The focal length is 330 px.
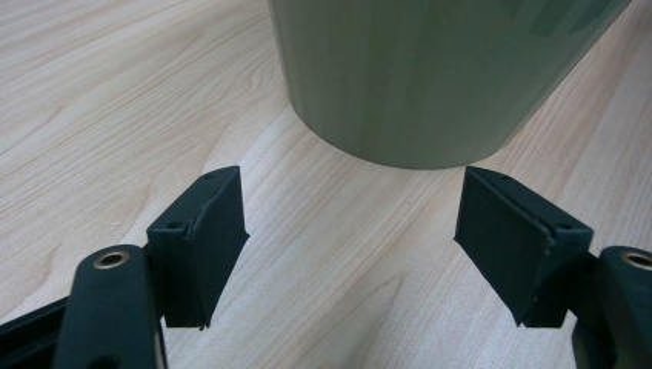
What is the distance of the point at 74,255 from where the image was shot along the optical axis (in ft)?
0.512

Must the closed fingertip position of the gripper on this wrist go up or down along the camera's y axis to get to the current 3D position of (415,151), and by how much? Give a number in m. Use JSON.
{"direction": "up", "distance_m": 0.025}

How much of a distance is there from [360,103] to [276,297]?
96 millimetres

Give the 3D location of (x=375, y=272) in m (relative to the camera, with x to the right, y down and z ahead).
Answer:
(0.023, 0.040, 0.152)

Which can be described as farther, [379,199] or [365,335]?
[379,199]

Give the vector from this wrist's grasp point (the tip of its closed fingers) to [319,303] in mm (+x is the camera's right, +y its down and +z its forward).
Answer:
(-13, 44, 31)

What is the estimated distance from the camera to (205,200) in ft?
0.269

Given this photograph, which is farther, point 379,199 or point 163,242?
point 379,199

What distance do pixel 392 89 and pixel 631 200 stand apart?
0.478 feet

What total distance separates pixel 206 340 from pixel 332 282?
0.057 m

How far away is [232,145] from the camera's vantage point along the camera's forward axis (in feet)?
0.643

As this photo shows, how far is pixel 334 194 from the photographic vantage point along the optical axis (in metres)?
0.177

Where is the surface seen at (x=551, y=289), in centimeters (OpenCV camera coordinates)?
(4.9, 2.3, 7.2)

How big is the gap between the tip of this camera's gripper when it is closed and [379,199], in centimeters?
6.4

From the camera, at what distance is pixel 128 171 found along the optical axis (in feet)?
0.606

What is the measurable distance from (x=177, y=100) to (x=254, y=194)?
0.312 feet

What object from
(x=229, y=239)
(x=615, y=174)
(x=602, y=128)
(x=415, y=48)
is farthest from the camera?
(x=602, y=128)

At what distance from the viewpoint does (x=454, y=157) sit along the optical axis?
178 mm

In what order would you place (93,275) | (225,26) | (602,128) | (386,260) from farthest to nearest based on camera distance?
(225,26)
(602,128)
(386,260)
(93,275)

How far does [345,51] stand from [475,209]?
0.084m

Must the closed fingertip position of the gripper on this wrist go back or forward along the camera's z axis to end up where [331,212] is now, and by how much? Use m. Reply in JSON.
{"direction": "forward", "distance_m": 0.057}

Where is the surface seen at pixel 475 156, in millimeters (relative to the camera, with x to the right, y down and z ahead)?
(82, -16, 183)

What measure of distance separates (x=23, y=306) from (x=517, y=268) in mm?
190

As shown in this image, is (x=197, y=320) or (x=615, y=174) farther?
(x=615, y=174)

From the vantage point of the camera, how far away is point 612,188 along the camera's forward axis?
181 mm

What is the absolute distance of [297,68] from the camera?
0.172 meters

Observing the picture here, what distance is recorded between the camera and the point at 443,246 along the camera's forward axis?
160 mm
